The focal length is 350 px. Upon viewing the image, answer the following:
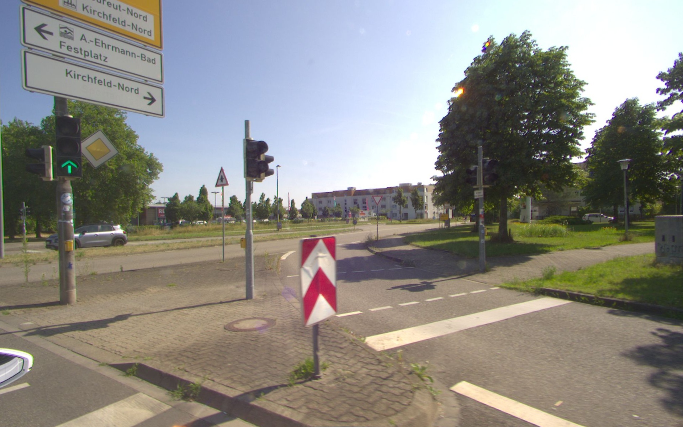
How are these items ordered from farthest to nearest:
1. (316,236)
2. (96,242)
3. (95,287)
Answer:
(316,236)
(96,242)
(95,287)

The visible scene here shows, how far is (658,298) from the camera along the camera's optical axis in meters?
6.24

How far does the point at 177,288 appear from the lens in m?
8.39

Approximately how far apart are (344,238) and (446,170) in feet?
34.4

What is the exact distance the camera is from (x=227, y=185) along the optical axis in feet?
43.3

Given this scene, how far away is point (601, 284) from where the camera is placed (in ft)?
24.4

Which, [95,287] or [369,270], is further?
[369,270]

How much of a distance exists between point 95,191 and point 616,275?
151ft

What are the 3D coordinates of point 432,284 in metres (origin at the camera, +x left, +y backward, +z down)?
(-2.26, -8.73, 1.56)

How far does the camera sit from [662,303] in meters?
5.89

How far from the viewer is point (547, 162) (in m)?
15.1

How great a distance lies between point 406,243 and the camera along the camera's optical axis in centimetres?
2163

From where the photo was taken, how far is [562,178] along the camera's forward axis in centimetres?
1531

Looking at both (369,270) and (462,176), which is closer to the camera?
(369,270)

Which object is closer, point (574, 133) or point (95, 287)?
point (95, 287)

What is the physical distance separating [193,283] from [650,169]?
37831 mm

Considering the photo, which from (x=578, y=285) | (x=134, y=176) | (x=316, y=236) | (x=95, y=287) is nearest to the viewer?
(x=578, y=285)

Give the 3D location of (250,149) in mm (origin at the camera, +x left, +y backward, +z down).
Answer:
(1785, -6854, -1323)

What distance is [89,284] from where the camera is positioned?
8.69m

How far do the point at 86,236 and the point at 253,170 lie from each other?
20.0 metres

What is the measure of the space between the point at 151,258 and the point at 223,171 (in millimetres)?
5761

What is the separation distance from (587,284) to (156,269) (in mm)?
12165

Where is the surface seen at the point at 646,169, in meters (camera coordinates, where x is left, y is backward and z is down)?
(-26.99, -30.96, -4.28)
